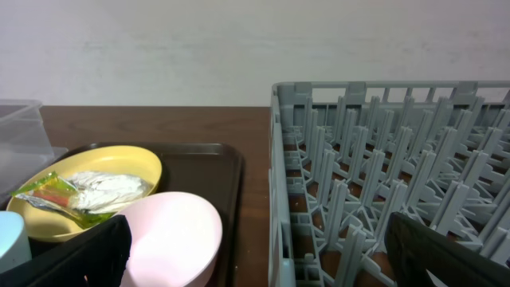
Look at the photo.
Do we move right or left to line up with the black tray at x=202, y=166?
(A) right
(B) left
B
remaining gripper advance to the black tray?
(A) 0.286m
(B) 0.624m
(C) 0.423m
A
